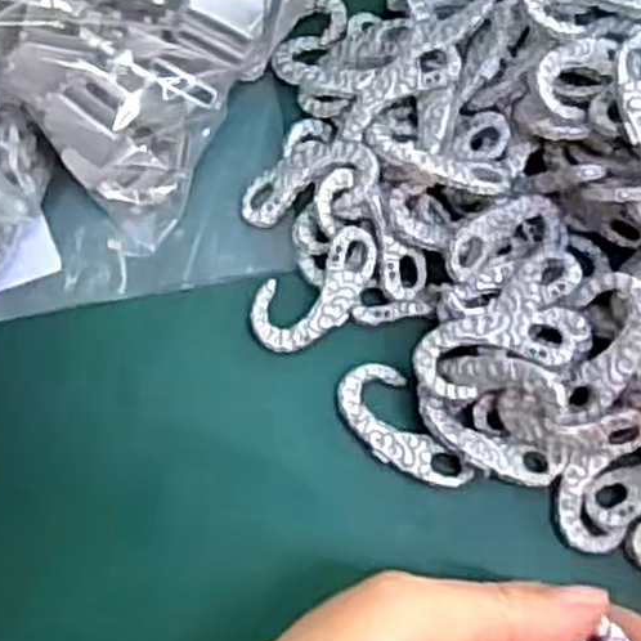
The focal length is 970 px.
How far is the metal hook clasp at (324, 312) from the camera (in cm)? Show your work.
Opposite edges: (254, 335), (376, 248)
Physical size ≈ 5.1 cm
Apparent size = √((376 - 254)² + (335 - 248)²) = 150 px
Depth = focal length × physical size / apparent size = 970 × 5.1 / 150 = 33.0 cm
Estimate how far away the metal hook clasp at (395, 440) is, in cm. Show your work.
Opposite edges: (358, 366), (449, 488)
Physical size ≈ 5.0 cm
Apparent size = √((449 - 358)² + (488 - 366)²) = 152 px
Depth = focal length × physical size / apparent size = 970 × 5.0 / 152 = 31.9 cm
